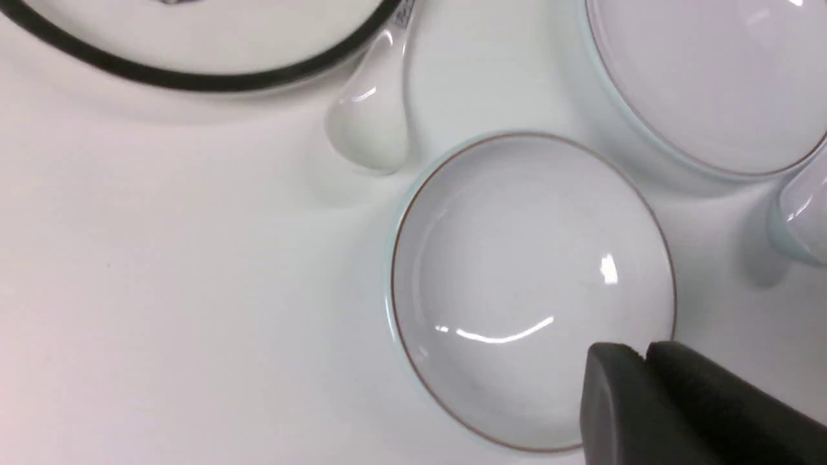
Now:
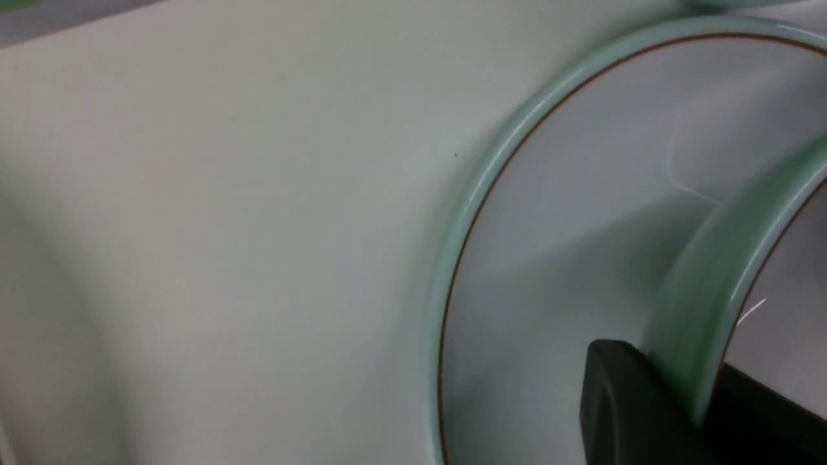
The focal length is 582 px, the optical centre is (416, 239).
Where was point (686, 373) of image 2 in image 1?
on the gripper
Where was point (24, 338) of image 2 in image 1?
out of view
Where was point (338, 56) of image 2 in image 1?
out of view
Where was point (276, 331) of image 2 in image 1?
out of view
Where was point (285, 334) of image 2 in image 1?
out of view
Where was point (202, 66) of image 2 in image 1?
out of view
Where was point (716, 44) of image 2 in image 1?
out of view
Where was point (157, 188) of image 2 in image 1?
out of view
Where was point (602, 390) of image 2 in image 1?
on the gripper
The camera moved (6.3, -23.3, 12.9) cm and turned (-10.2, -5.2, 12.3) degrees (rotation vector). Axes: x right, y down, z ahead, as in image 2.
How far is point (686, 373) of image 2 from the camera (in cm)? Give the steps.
Same point in image 1: it moves with the camera, so can't triangulate
Depth ≈ 10.2 cm
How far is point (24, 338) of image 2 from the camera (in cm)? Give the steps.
Same point in image 1: out of view, so can't triangulate
Depth ≈ 12.7 cm
